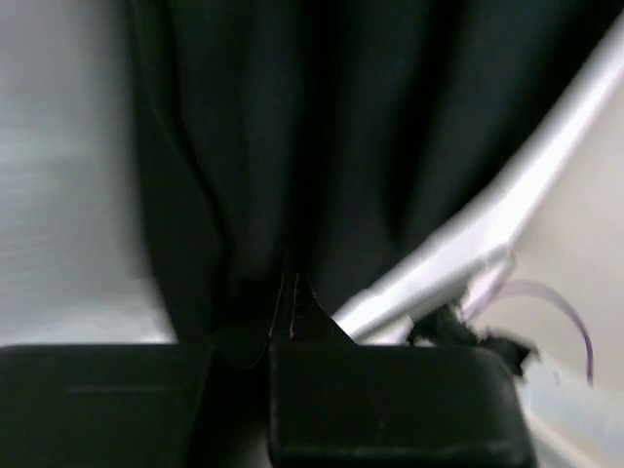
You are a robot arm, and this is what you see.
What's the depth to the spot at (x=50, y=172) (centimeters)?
The estimated depth of the spot at (x=50, y=172) from the camera is 12.2 cm.
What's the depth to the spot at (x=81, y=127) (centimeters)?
The estimated depth of the spot at (x=81, y=127) from the camera is 12.2 cm.
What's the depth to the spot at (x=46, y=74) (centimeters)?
The estimated depth of the spot at (x=46, y=74) from the camera is 10.8 cm.
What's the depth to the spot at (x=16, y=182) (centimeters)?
The estimated depth of the spot at (x=16, y=182) from the camera is 11.7 cm.
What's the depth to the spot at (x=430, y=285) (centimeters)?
The estimated depth of the spot at (x=430, y=285) from the camera is 51.1 cm.
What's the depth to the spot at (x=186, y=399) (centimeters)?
The estimated depth of the spot at (x=186, y=399) from the camera is 3.5 cm.
